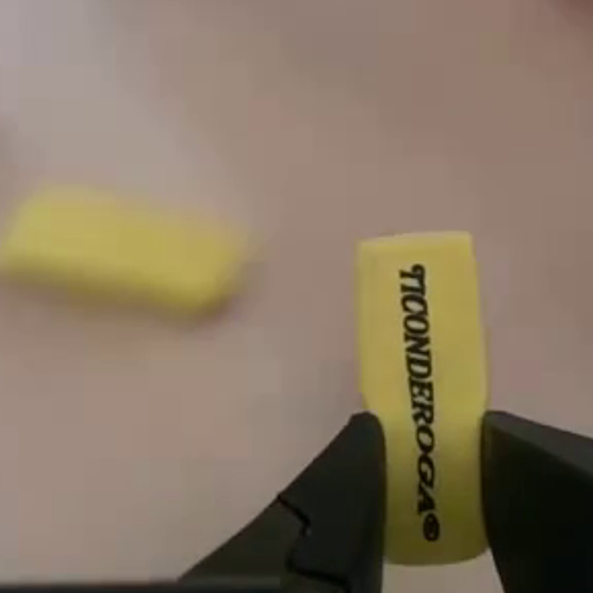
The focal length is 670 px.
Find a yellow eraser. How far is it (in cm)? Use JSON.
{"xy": [416, 285], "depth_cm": 11.5}
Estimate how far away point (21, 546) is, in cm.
14.0
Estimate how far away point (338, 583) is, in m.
0.061
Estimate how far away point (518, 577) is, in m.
0.084
